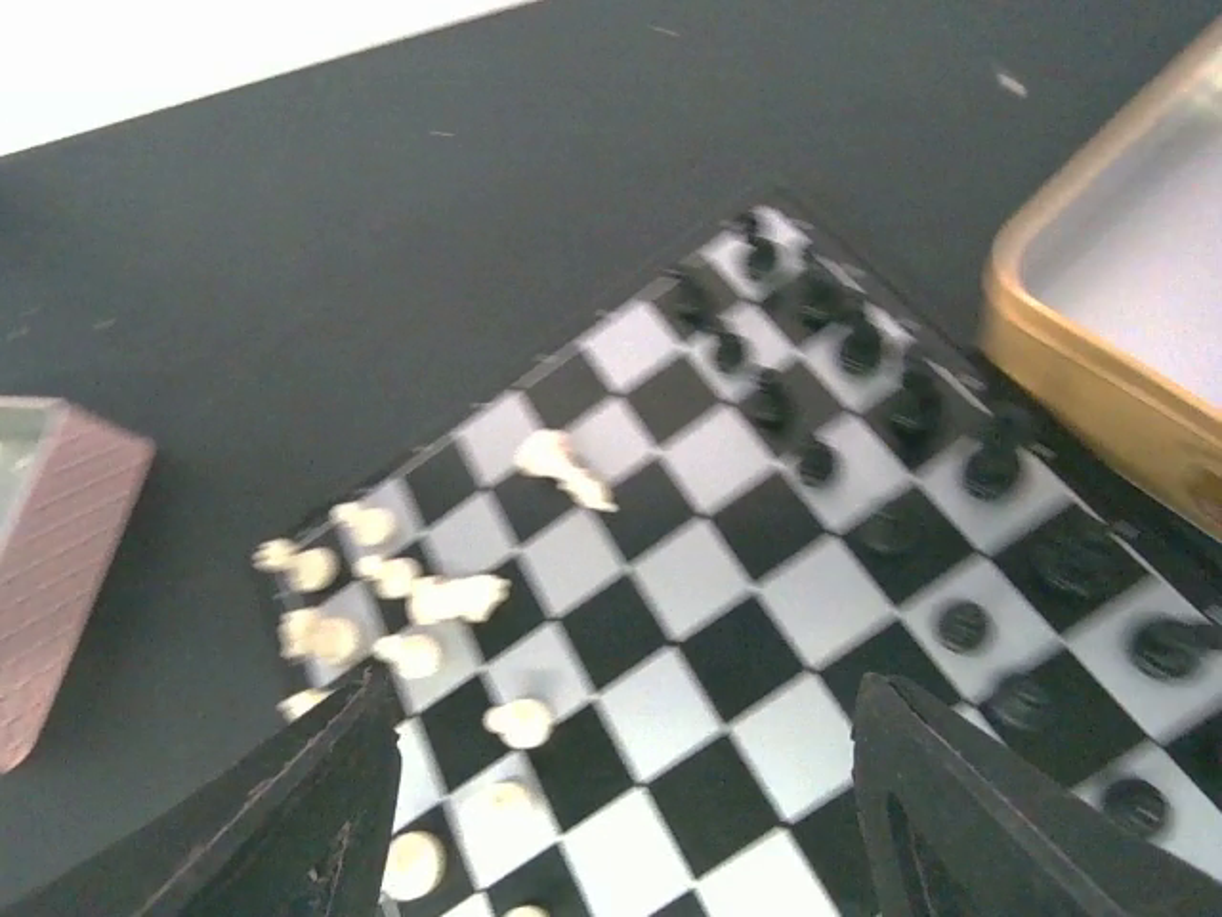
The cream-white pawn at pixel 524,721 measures 1.5 cm across.
